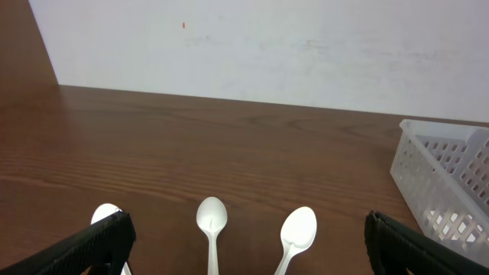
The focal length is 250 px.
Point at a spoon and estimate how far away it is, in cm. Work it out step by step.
Location: (298, 233)
Edges: (281, 239), (311, 243)
Size in pixels = sqrt((311 - 281)**2 + (243 - 239)**2) = 30 px
Actual size ~ 3.3 cm
Distance = focal length * actual size / size in pixels = 250 * 3.3 / 30 = 27.5 cm
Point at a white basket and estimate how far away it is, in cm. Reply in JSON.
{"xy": [423, 170], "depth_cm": 30.3}
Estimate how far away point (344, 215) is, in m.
0.32
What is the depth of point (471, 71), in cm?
53.1
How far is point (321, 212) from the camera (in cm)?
32.2
